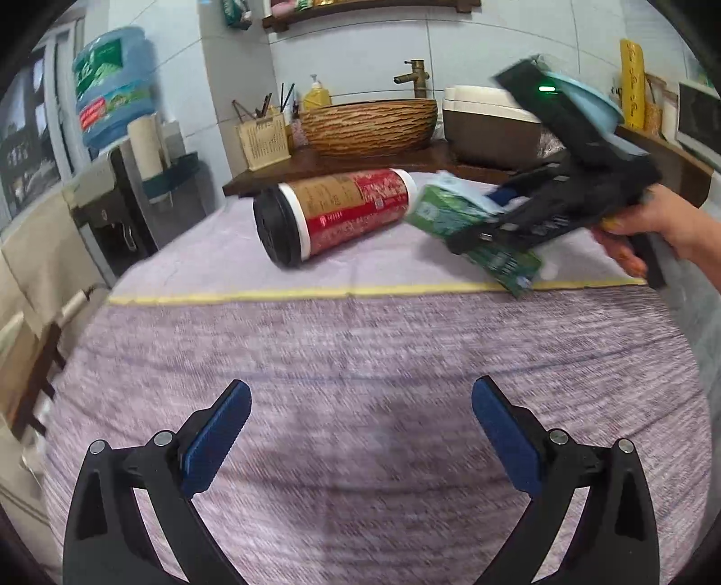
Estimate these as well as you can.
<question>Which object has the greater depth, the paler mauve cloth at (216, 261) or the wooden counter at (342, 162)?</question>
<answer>the wooden counter</answer>
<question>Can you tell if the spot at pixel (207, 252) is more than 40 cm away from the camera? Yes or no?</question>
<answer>no</answer>
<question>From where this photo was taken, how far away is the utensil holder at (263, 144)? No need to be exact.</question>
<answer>Roughly 69 cm.</answer>
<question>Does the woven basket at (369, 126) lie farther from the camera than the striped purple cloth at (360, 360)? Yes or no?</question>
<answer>yes</answer>
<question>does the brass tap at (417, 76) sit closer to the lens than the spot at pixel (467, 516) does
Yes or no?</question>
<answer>no</answer>
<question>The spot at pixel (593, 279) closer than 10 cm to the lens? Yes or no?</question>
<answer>no</answer>
